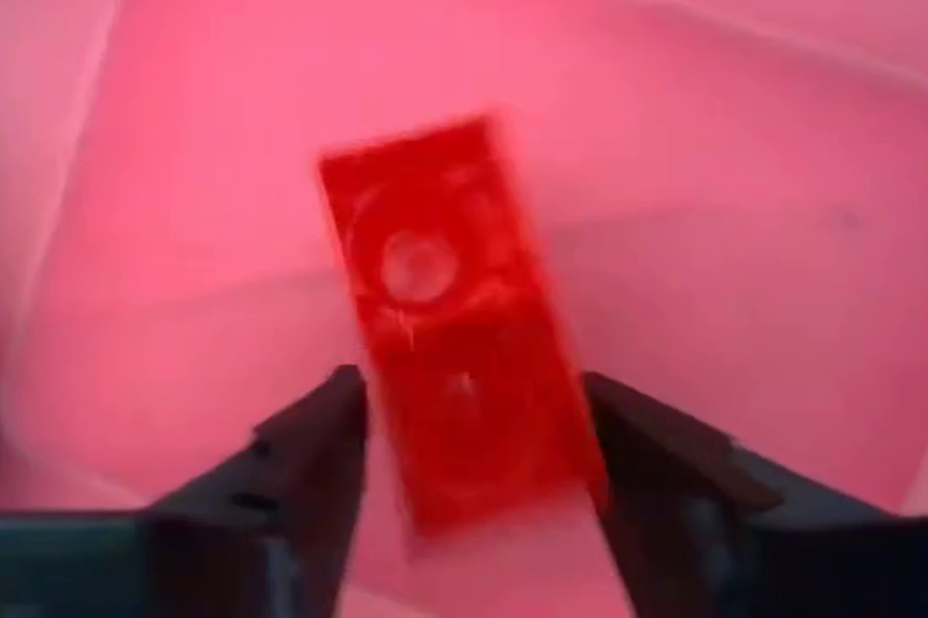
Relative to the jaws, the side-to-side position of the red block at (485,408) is 1 millimetre right.
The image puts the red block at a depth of 93 millimetres.
